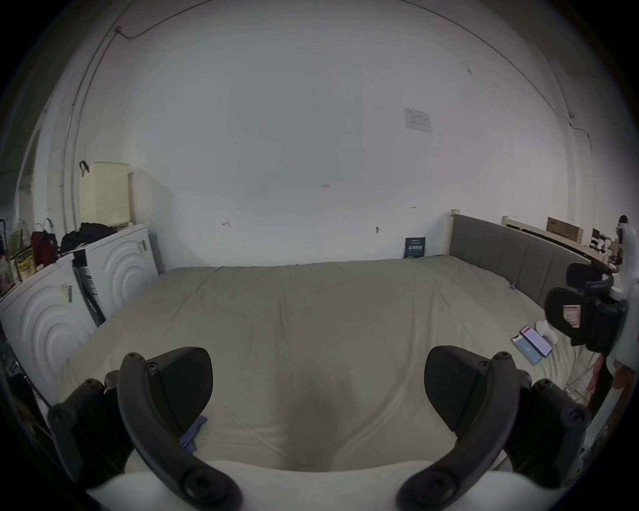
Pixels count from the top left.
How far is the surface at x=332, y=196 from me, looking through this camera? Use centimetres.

111.7 centimetres.

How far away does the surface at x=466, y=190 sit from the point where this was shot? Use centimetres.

It's about 115.1 centimetres away.

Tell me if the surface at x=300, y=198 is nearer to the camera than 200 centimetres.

yep

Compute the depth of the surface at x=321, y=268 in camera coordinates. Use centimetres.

Maybe 105.6 centimetres.

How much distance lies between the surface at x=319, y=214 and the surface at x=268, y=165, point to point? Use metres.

It comes to 0.439 metres.

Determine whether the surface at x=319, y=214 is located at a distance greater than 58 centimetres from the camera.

yep

